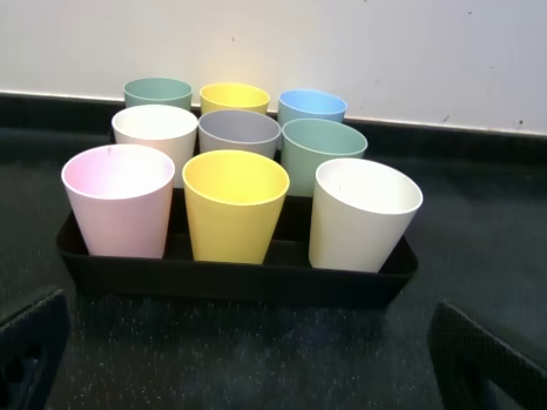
Planning a pinch grasp: is the pink cup at pixel (117, 176) narrower than the 100mm finger gap? (yes/no) yes
Width across the yellow cup at pixel (235, 180), please. No need to be exact. Tell me briefly. It's about 67mm across.
